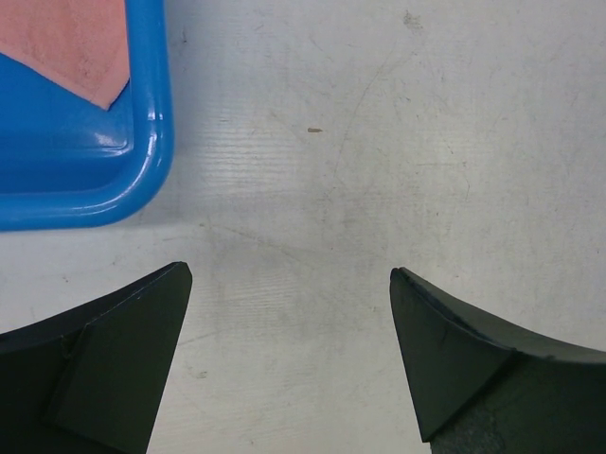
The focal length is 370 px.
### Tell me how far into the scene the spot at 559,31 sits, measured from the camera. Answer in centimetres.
35.2

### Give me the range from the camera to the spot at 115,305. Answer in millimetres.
98

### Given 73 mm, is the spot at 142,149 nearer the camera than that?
No.

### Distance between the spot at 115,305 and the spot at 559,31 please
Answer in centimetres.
44.3

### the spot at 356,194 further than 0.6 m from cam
No.

